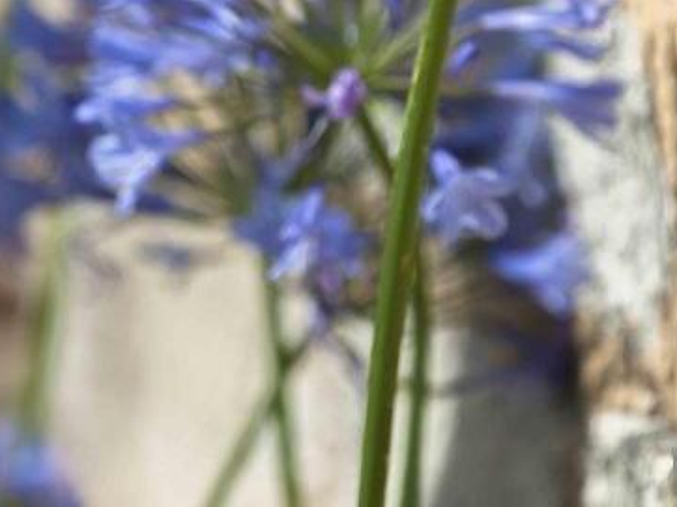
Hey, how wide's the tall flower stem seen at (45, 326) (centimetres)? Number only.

1.3

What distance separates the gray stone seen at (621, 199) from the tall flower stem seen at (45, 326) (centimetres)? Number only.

31.2

